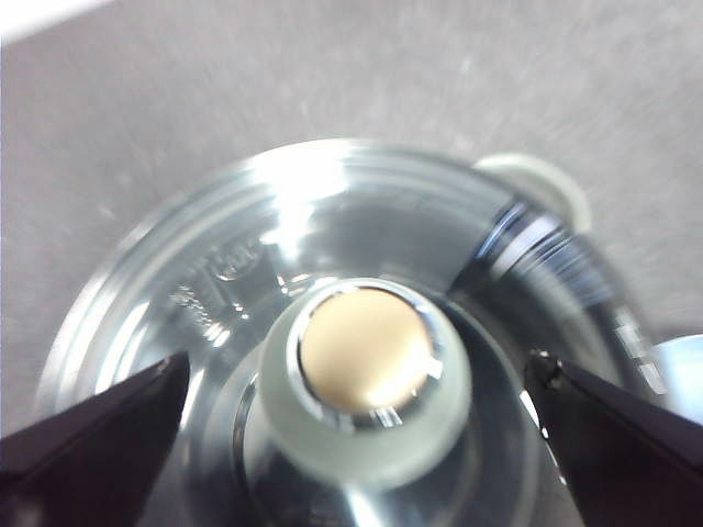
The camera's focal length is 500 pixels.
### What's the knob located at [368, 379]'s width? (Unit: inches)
Roughly 1.5 in

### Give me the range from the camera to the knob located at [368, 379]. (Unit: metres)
Roughly 0.146 m

